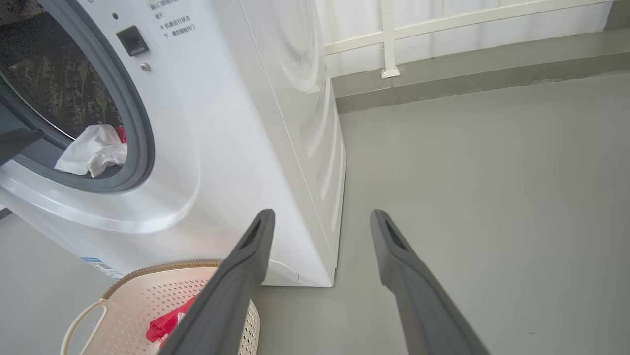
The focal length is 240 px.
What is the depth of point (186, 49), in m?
0.195
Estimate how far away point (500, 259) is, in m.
0.444
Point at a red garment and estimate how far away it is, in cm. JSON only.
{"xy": [163, 326], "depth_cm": 48.5}
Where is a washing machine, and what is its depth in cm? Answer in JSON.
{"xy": [198, 72], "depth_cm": 20.7}
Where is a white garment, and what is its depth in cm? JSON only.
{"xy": [97, 151], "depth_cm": 40.1}
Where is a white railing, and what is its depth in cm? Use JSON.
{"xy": [488, 15], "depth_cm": 86.2}
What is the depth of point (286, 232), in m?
0.353
